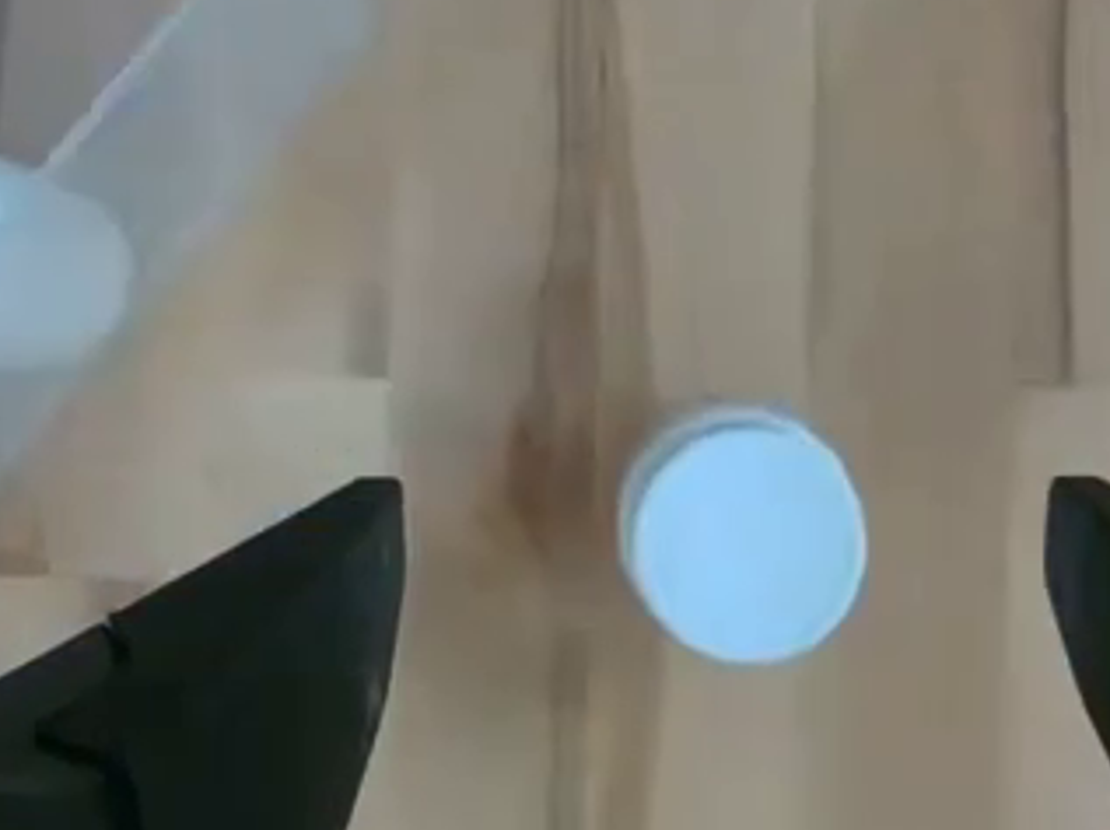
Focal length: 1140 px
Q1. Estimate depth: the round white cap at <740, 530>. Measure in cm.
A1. Depth: 17.0 cm.

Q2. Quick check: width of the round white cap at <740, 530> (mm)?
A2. Maybe 36 mm.

